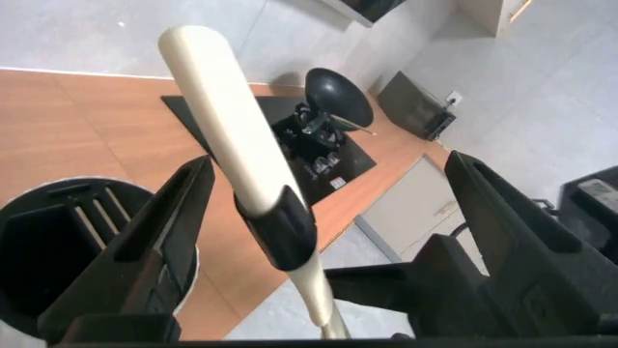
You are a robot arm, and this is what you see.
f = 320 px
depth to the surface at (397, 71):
1.94 m
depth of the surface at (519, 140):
1.80 m
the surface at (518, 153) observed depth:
1.82 m
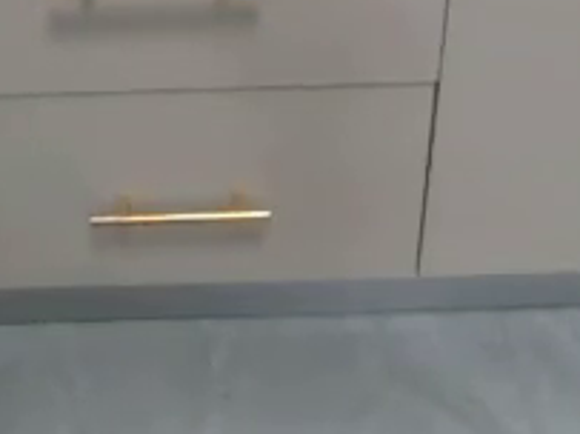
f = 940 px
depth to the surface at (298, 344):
0.96 m
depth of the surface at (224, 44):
0.73 m
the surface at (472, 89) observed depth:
0.79 m
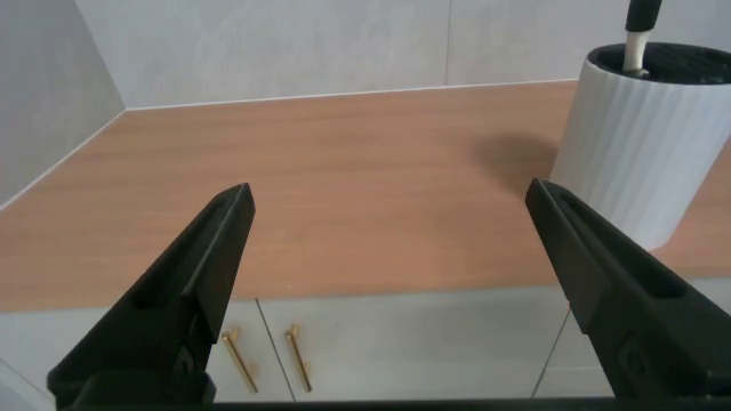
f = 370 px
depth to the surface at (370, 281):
0.43 m
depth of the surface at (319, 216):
0.53 m
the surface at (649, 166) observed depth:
0.38 m
